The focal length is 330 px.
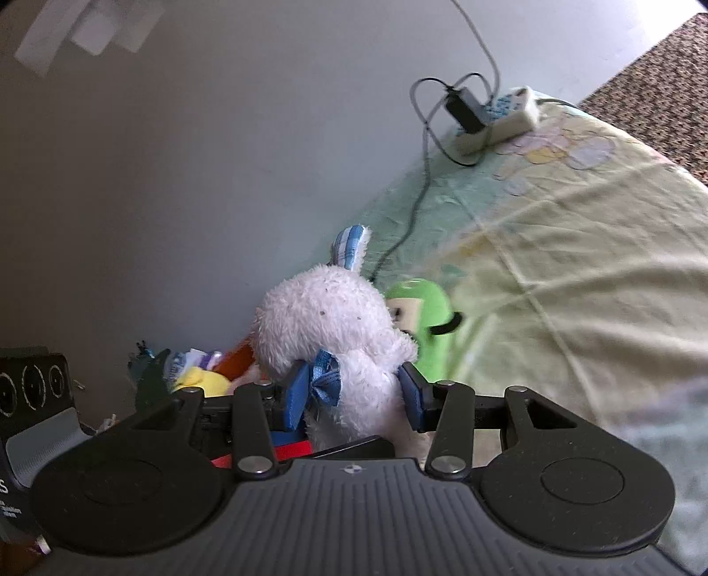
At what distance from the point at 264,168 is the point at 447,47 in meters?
0.440

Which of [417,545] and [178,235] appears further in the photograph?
[178,235]

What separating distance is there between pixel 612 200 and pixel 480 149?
0.889ft

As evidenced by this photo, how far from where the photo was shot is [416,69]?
50.7cm

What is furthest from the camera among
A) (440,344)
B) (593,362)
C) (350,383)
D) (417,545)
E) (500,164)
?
(500,164)

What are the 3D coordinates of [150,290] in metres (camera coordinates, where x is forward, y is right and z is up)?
(0.864, -0.617, -0.008)

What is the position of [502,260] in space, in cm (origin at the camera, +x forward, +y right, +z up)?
(31.9, 15.2, 2.9)

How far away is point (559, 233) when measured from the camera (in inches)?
10.73

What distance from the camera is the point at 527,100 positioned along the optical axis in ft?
1.242

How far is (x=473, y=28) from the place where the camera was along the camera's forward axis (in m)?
0.441

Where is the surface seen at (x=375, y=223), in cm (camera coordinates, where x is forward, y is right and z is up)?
(61.5, 3.9, 12.1)

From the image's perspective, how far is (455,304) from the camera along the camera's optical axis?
1.107 feet

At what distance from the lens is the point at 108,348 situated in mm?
1066

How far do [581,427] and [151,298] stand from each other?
3.502ft

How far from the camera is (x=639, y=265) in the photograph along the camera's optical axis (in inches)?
7.37

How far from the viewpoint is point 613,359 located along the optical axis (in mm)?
174

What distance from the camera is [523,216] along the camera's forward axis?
12.74 inches

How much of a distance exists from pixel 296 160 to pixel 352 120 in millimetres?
140

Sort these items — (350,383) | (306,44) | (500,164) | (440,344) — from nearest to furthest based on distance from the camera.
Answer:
(350,383)
(440,344)
(500,164)
(306,44)

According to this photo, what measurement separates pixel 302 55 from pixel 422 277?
459 mm

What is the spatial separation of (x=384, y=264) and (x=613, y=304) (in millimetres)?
349

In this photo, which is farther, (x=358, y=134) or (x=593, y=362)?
(x=358, y=134)

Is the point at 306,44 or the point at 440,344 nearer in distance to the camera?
the point at 440,344
